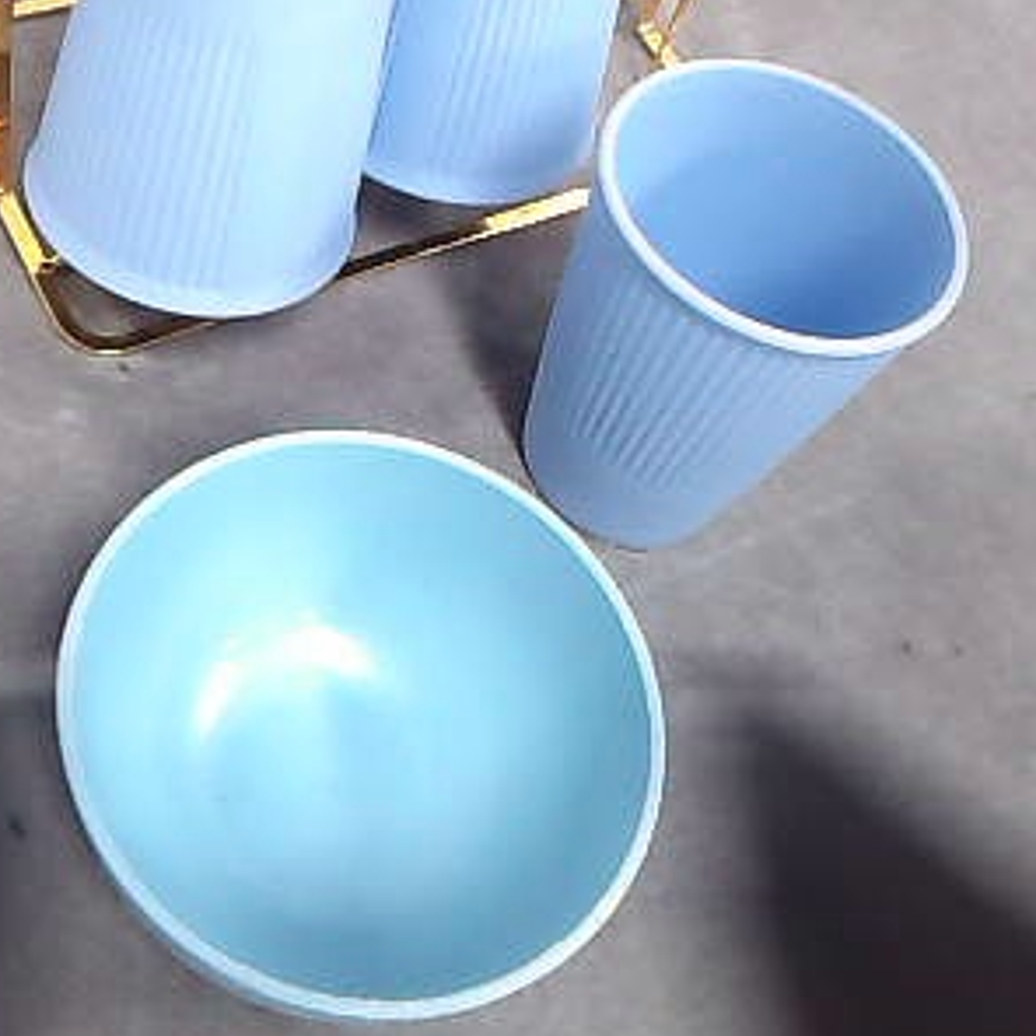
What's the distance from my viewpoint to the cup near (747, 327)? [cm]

around 32.2 centimetres

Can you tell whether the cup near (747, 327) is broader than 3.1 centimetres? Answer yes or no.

yes

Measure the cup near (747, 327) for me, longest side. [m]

around 0.119 metres

